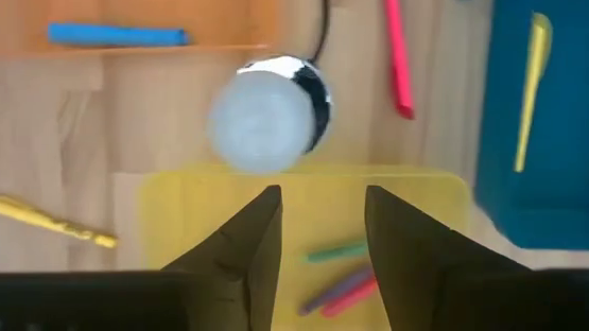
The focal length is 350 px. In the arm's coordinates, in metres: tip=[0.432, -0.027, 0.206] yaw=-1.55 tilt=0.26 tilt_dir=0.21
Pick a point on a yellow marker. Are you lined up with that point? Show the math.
Yellow marker: at (0, 204)
Going straight down, the gripper lands at: (315, 138)
Gap right in the picture ≈ -0.306 m
Gap up in the picture ≈ -0.065 m
Picture right, in the arm's axes = (cos(yaw), sin(yaw)) = (cos(-1.55), sin(-1.55)) = (0.021, -1.000)
Picture up, in the arm's axes = (-sin(yaw), cos(yaw)) = (1.000, 0.021)
Move = gap right * picture right + gap up * picture up = -0.306 * (0.021, -1.000) + (-0.065) * (1.000, 0.021) = (-0.071, 0.305) m
Target = tip + move = (0.432, -0.027) + (-0.071, 0.305) = (0.361, 0.278) m
Length of the move = sqrt((-0.071)^2 + 0.305^2) = 0.313 m
Lined up (within 0.02 m)? 0.313 >= 0.02, so no
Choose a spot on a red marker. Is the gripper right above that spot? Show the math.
Red marker: at (394, 14)
Going straight down, the gripper lands at: (315, 138)
Gap right in the picture ≈ 0.068 m
Gap up in the picture ≈ 0.111 m
Picture right, in the arm's axes = (cos(yaw), sin(yaw)) = (cos(-1.55), sin(-1.55)) = (0.021, -1.000)
Picture up, in the arm's axes = (-sin(yaw), cos(yaw)) = (1.000, 0.021)
Move = gap right * picture right + gap up * picture up = 0.068 * (0.021, -1.000) + 0.111 * (1.000, 0.021) = (0.112, -0.066) m
Target = tip + move = (0.432, -0.027) + (0.112, -0.066) = (0.544, -0.093) m
Length of the move = sqrt(0.112^2 + (-0.066)^2) = 0.130 m
Lined up (within 0.02 m)? 0.130 >= 0.02, so no
